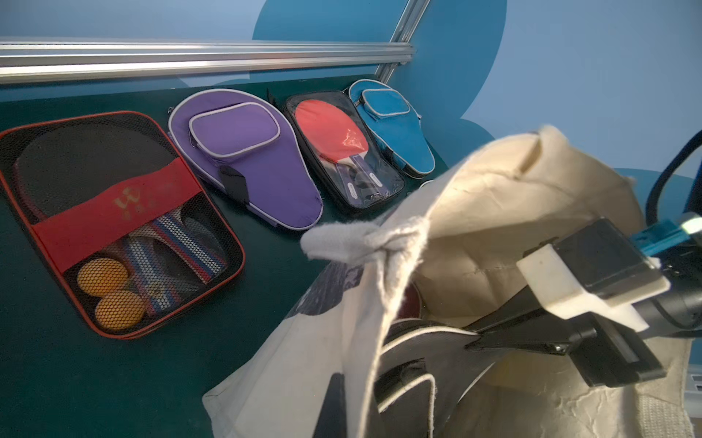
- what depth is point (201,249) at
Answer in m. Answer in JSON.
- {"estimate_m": 0.306}
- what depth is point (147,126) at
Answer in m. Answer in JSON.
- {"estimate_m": 0.333}
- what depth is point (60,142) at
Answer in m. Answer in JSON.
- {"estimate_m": 0.284}
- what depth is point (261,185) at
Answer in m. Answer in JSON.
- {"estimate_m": 0.383}
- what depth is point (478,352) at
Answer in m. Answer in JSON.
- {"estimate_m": 0.231}
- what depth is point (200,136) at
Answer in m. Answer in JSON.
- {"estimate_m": 0.365}
